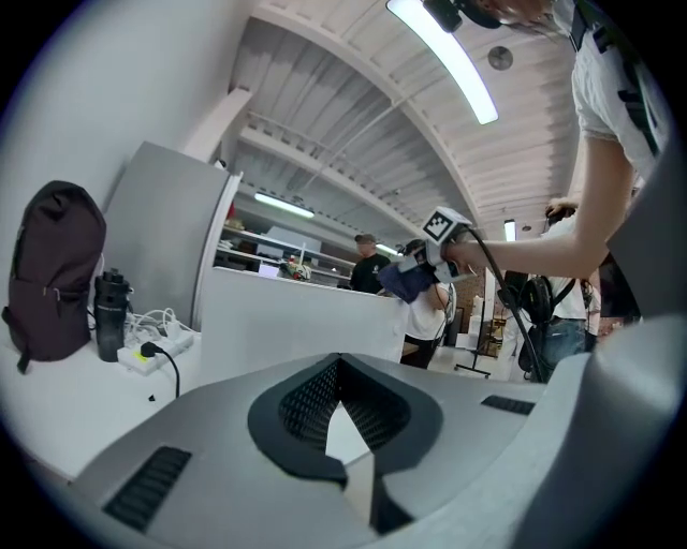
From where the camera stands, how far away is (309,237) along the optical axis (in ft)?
14.22

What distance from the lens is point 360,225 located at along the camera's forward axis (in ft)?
14.59

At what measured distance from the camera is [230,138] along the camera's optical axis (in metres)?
1.24

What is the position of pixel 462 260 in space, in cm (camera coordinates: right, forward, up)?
(25.5, 29.7, 2.7)

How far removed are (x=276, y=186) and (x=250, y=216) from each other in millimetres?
1011

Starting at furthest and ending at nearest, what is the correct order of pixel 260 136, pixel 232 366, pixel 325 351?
pixel 260 136 > pixel 325 351 > pixel 232 366

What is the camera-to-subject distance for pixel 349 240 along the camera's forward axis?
15.313 ft

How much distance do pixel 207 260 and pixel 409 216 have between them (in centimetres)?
383.3

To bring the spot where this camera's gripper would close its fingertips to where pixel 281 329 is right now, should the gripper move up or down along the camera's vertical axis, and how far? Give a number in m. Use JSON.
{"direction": "down", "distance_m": 0.035}

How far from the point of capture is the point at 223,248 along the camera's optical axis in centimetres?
263.2

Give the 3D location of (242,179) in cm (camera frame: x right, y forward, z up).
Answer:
(-203.7, 274.3, 190.9)

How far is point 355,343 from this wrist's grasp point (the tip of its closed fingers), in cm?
22.9

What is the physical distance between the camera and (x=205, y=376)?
16.5 cm

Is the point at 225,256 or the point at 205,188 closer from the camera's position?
the point at 205,188

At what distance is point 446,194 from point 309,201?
2811 millimetres

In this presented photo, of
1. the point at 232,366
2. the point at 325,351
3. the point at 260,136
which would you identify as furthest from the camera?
the point at 260,136

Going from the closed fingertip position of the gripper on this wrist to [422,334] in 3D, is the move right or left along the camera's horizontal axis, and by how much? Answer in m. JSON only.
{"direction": "right", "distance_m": 0.594}

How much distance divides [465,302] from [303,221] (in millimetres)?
4831

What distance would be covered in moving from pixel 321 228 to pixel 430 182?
9.359 ft

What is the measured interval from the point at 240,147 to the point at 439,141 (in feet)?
9.02

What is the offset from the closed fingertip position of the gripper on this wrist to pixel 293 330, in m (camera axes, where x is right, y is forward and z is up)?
(-0.085, 0.134, -0.040)

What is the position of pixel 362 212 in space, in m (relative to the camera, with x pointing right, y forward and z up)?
(0.489, 3.694, 1.421)

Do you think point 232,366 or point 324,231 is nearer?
point 232,366

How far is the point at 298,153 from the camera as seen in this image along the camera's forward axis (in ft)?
6.64

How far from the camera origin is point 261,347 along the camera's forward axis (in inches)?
8.45

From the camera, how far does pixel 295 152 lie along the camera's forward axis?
199.3 centimetres

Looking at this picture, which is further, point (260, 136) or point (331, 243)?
point (331, 243)
